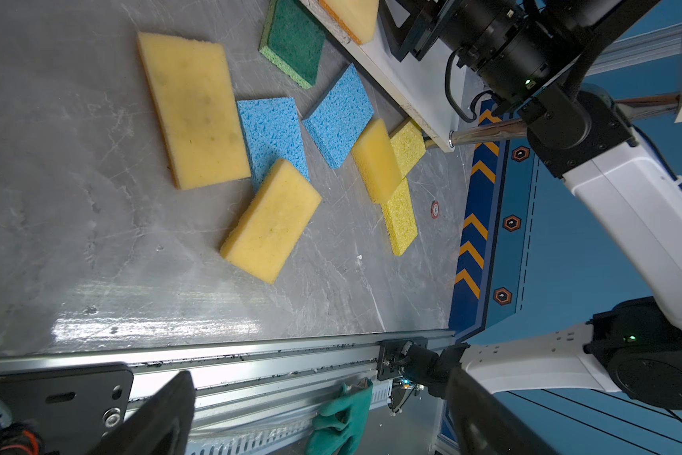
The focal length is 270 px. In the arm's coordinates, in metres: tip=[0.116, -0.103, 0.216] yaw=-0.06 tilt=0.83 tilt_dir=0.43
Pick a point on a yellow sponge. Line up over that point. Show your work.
Yellow sponge: pixel (261, 241)
Spot straight below the gripper: (159, 274)
Gap right in the picture ≈ 0.089 m
Gap up in the picture ≈ 0.022 m
Picture right, in the arm's axes = (cos(yaw), sin(yaw)) = (cos(-0.06), sin(-0.06)) = (0.998, -0.060)
Picture up, in the arm's axes = (-sin(yaw), cos(yaw)) = (0.060, 0.998)
Move = gap right · picture right + gap up · picture up = 0.089 · (0.998, -0.060) + 0.022 · (0.060, 0.998) = (0.090, 0.017) m
Goal = tip + move = (0.116, -0.103) + (0.090, 0.017) = (0.206, -0.086) m
Distance to move = √(0.090² + 0.017²) = 0.092 m
Lined up before moving (within 0.02 m)? 0.092 ≥ 0.02, so no
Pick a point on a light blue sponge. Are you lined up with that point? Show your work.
Light blue sponge: pixel (335, 123)
Spot straight below the gripper: (159, 274)
Gap right in the picture ≈ 0.216 m
Gap up in the picture ≈ 0.161 m
Picture right, in the arm's axes = (cos(yaw), sin(yaw)) = (cos(-0.06), sin(-0.06)) = (0.998, -0.060)
Picture up, in the arm's axes = (-sin(yaw), cos(yaw)) = (0.060, 0.998)
Move = gap right · picture right + gap up · picture up = 0.216 · (0.998, -0.060) + 0.161 · (0.060, 0.998) = (0.225, 0.148) m
Goal = tip + move = (0.116, -0.103) + (0.225, 0.148) = (0.341, 0.045) m
Distance to move = √(0.225² + 0.148²) = 0.269 m
Lined up (within 0.02 m)? 0.269 ≥ 0.02, so no
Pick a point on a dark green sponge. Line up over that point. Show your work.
Dark green sponge: pixel (293, 33)
Spot straight below the gripper: (159, 274)
Gap right in the picture ≈ 0.141 m
Gap up in the picture ≈ 0.237 m
Picture right, in the arm's axes = (cos(yaw), sin(yaw)) = (cos(-0.06), sin(-0.06)) = (0.998, -0.060)
Picture up, in the arm's axes = (-sin(yaw), cos(yaw)) = (0.060, 0.998)
Move = gap right · picture right + gap up · picture up = 0.141 · (0.998, -0.060) + 0.237 · (0.060, 0.998) = (0.155, 0.228) m
Goal = tip + move = (0.116, -0.103) + (0.155, 0.228) = (0.271, 0.125) m
Distance to move = √(0.155² + 0.228²) = 0.276 m
Lined up before moving (within 0.02 m)? 0.276 ≥ 0.02, so no
